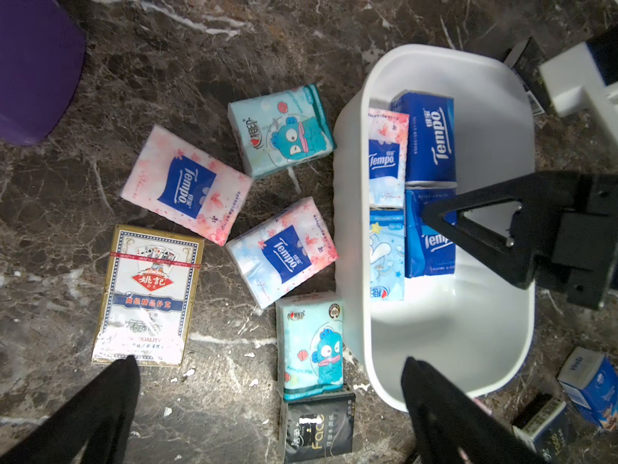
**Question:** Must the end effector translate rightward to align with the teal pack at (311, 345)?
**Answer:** yes

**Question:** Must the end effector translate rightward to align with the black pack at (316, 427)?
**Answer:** yes

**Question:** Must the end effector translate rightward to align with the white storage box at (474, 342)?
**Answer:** yes

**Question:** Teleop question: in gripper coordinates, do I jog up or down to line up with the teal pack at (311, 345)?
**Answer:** down

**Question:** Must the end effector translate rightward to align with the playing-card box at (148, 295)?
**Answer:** no

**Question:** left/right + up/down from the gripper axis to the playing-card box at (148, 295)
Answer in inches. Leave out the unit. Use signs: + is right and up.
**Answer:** -3.5, -1.3

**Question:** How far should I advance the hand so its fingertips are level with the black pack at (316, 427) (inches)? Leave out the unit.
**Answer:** 2.3

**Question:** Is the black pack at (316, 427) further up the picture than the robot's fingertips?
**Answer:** no

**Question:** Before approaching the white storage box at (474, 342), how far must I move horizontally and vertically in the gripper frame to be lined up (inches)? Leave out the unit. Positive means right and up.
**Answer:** 7.2, -4.3

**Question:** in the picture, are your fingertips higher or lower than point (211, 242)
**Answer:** lower

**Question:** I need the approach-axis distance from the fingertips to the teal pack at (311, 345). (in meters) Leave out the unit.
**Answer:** 0.078

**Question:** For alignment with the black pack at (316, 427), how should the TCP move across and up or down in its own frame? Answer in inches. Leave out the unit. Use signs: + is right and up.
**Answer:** 1.3, -5.7

